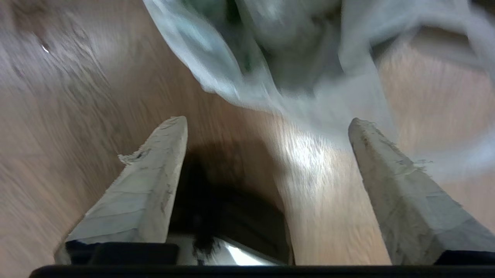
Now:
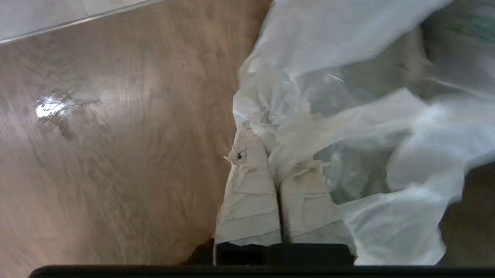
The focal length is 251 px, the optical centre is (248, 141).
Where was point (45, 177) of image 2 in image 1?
[24, 90]
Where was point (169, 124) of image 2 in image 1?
[148, 37]
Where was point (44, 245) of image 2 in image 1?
[28, 161]
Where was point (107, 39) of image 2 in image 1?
out of view
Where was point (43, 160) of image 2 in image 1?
[22, 71]
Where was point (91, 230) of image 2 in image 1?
[74, 146]
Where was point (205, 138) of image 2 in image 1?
hidden
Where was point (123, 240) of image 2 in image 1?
[105, 157]
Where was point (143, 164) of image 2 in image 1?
[123, 79]
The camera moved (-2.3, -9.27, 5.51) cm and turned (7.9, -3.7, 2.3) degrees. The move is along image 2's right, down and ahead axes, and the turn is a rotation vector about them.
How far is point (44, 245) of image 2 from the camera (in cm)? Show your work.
Match in image 1: (28, 161)
Lens distortion: small
With the camera's turn undone = (28, 161) rotated by (-7.9, 3.7, -2.3) degrees = (52, 203)
Disparity in y = 203 - 245 = -42 px
Pixels from centre = 203 - 141 = 62 px
Depth = (focal length · move down - pixels from centre · move ahead) / disparity = (251 · (-9.27) - 62 · 5.51) / (-42) = (-2326.77 - 341.62) / (-42) = -2668.39 / (-42) = 63.5 cm
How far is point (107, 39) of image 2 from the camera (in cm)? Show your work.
Match in image 1: out of view, so can't triangulate
Depth ≈ 40.6 cm
